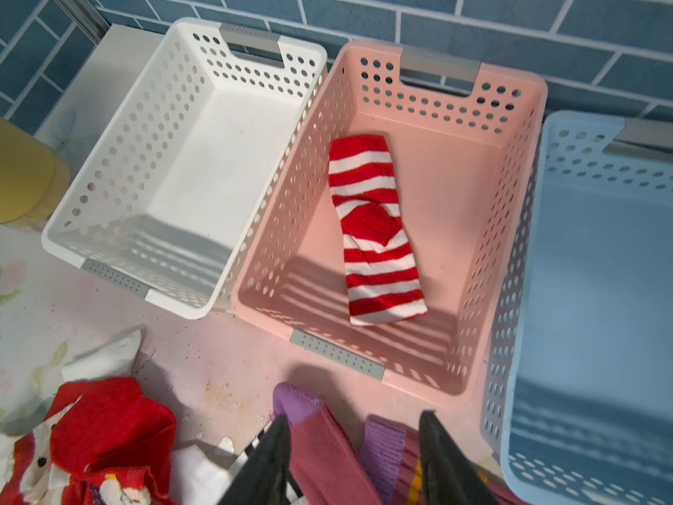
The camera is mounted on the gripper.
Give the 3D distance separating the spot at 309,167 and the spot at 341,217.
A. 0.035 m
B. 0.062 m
B. 0.062 m
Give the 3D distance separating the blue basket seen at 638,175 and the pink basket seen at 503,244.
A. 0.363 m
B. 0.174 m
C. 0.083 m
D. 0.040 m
B. 0.174 m
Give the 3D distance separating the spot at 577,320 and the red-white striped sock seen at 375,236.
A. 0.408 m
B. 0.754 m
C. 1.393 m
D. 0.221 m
D. 0.221 m
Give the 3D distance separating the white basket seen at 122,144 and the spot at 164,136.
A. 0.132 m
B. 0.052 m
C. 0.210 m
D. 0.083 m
B. 0.052 m
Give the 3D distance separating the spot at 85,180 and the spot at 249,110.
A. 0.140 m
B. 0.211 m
B. 0.211 m
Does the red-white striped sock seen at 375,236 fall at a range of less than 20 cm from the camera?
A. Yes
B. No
B. No
